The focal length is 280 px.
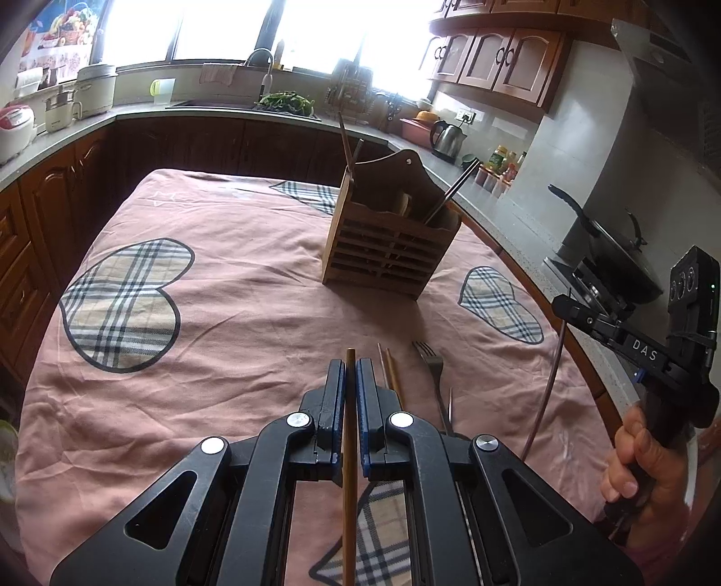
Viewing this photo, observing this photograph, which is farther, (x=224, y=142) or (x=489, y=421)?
(x=224, y=142)

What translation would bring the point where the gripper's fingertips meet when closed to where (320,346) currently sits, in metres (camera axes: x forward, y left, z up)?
(0.152, 0.027, -0.018)

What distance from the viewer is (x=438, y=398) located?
27.3 cm

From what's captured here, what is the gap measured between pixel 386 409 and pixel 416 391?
0.210 meters

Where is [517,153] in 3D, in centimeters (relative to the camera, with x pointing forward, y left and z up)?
(108.1, -86.9, 72.5)

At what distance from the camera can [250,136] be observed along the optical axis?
1.098 m

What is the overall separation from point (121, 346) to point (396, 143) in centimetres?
144.8

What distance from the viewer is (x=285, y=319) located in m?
0.291

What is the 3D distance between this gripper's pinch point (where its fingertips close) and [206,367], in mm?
156

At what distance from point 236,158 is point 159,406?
1.299 m

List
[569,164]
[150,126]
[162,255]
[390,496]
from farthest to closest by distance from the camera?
[150,126] → [569,164] → [162,255] → [390,496]

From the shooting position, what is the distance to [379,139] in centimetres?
123.8

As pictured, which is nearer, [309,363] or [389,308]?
[309,363]

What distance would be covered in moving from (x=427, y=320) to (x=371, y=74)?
1673mm

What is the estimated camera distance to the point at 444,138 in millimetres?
1325

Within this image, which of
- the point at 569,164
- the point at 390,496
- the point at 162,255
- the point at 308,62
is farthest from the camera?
the point at 308,62

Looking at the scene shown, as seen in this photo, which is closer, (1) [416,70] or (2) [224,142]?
(2) [224,142]

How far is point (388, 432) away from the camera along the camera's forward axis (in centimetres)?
7.0

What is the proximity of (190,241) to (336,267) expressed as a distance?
20.7 cm

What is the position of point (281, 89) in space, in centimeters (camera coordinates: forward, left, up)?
(135.1, 40.8, 128.1)

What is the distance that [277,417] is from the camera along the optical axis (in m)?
0.209

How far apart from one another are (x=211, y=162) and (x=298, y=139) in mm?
442

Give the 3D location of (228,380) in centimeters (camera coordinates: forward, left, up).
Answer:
(21.9, 10.3, -7.4)

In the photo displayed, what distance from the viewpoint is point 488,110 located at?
1234 mm

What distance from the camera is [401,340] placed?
0.324m

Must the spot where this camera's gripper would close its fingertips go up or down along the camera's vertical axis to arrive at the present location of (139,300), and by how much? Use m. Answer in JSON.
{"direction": "up", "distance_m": 0.030}

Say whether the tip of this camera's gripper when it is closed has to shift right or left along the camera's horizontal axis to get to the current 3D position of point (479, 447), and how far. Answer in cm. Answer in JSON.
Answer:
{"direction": "right", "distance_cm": 3.4}
